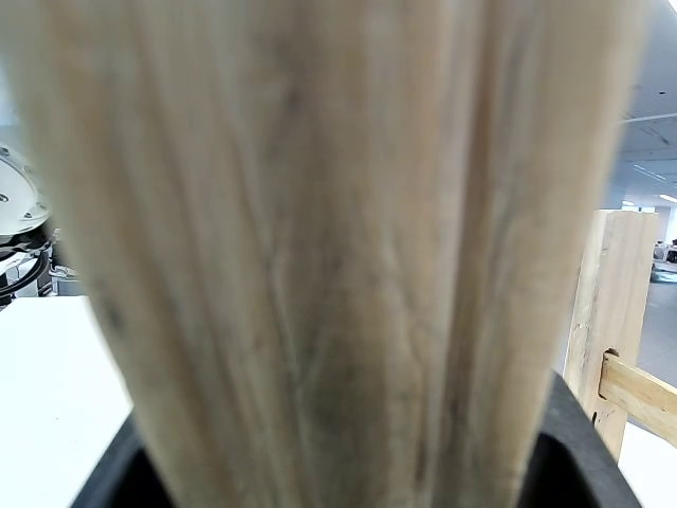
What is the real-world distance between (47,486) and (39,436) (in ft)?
0.24

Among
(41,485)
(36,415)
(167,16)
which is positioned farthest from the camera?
(36,415)

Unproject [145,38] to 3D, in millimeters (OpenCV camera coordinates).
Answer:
(-24, -27, 38)

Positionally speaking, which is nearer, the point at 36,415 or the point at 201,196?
the point at 201,196

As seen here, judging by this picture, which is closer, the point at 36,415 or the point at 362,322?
the point at 362,322

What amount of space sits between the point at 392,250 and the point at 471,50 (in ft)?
0.09

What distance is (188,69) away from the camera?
3.9 cm

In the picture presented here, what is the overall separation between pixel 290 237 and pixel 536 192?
0.03m

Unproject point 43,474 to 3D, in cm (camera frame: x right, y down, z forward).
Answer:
(-24.6, 16.5, 25.3)

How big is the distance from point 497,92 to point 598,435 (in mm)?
57

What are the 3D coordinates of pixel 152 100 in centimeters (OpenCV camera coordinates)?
(-2.4, -2.1, 4.0)

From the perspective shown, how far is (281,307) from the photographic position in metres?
0.05

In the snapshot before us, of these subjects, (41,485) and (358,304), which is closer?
(358,304)

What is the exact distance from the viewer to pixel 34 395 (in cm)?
35.0

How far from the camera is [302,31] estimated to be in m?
0.04

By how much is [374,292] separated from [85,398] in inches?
17.64

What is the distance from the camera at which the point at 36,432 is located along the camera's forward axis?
0.976 ft

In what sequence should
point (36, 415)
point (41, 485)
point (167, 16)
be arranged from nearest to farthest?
point (167, 16) < point (41, 485) < point (36, 415)

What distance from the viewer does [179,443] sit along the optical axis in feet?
0.17

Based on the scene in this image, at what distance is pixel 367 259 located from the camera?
0.148 feet

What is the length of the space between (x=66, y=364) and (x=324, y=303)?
530 millimetres

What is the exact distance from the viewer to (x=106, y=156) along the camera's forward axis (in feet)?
0.14

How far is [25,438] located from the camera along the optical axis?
0.945ft
